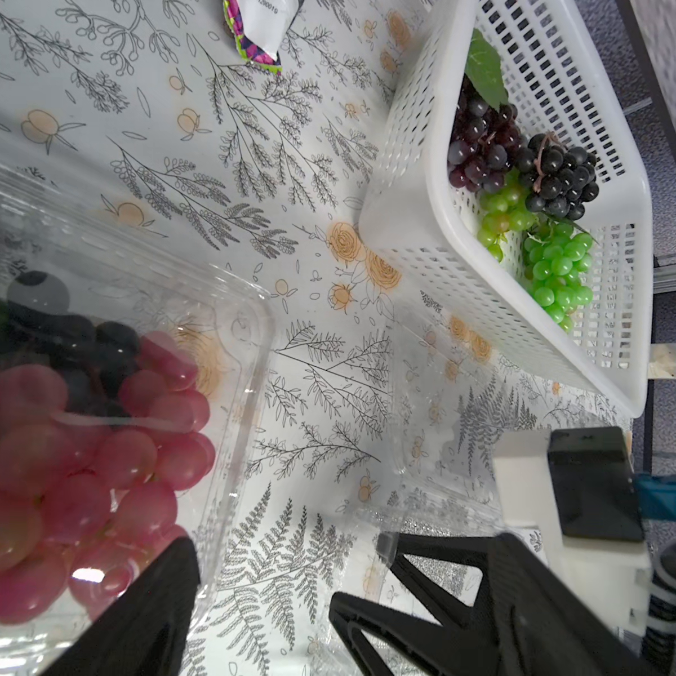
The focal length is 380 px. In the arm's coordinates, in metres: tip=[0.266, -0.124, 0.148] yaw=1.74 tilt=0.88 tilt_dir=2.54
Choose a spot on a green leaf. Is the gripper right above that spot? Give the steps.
Green leaf: at (485, 64)
Going straight down, the gripper lands at: (172, 465)
Error right in the image ≈ 0.202 m
Error up in the image ≈ 0.272 m
Image right, in the arm's axes = (cos(yaw), sin(yaw)) = (cos(1.74), sin(1.74)) = (-0.168, 0.986)
Image up, in the arm's axes = (-sin(yaw), cos(yaw)) = (-0.986, -0.168)
Move = error right · image right + error up · image up = 0.202 · (-0.168, 0.986) + 0.272 · (-0.986, -0.168) = (-0.302, 0.153) m
Target = tip + move = (0.266, -0.124) + (-0.302, 0.153) = (-0.036, 0.029) m
Distance to move = √((-0.302)² + 0.153²) = 0.339 m
Lined up (within 0.02 m)? 0.339 ≥ 0.02, so no
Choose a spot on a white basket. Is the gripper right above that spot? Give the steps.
White basket: at (418, 219)
Going straight down, the gripper lands at: (172, 465)
Error right in the image ≈ 0.098 m
Error up in the image ≈ 0.122 m
Image right, in the arm's axes = (cos(yaw), sin(yaw)) = (cos(1.74), sin(1.74)) = (-0.168, 0.986)
Image up, in the arm's axes = (-sin(yaw), cos(yaw)) = (-0.986, -0.168)
Move = error right · image right + error up · image up = 0.098 · (-0.168, 0.986) + 0.122 · (-0.986, -0.168) = (-0.137, 0.076) m
Target = tip + move = (0.266, -0.124) + (-0.137, 0.076) = (0.129, -0.048) m
Distance to move = √((-0.137)² + 0.076²) = 0.157 m
Lined up (within 0.02 m)? 0.157 ≥ 0.02, so no
